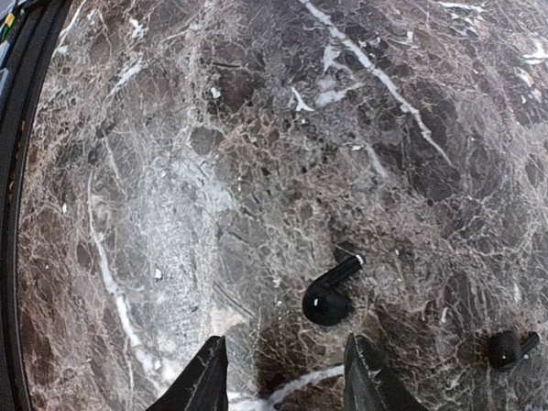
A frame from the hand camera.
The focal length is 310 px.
### Tell me whether the black earbud seen at x=326, y=305 sits left of the fingers. True or false?
false

### How far to go forward till I'm level with the black earbud seen at x=326, y=305? Report lengths in cm. No need to be exact.
2

